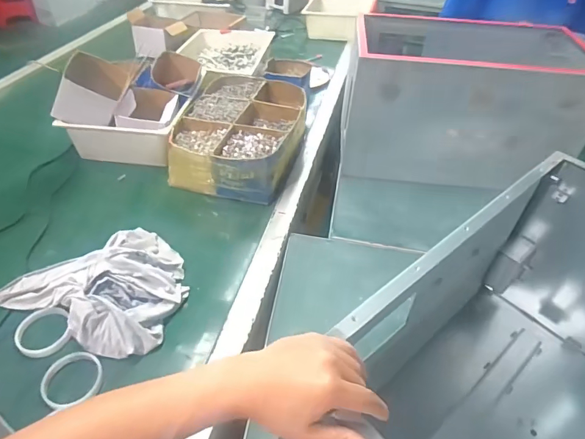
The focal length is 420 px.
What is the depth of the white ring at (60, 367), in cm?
63.4
